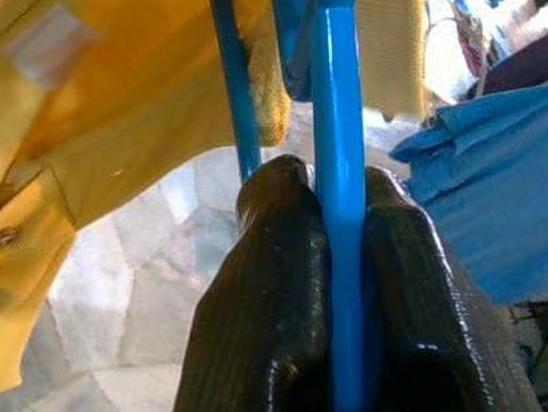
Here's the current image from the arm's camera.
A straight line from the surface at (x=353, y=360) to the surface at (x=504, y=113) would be 61.0 centimetres long.
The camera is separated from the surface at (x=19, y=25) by 18.5 centimetres.
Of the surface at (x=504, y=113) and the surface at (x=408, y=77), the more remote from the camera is the surface at (x=504, y=113).
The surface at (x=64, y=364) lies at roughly 84.6 centimetres from the camera.
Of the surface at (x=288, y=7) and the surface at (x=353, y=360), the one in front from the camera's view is the surface at (x=353, y=360).
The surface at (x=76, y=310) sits 88.1 centimetres from the camera.
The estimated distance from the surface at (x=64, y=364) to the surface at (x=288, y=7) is 85.4 centimetres.
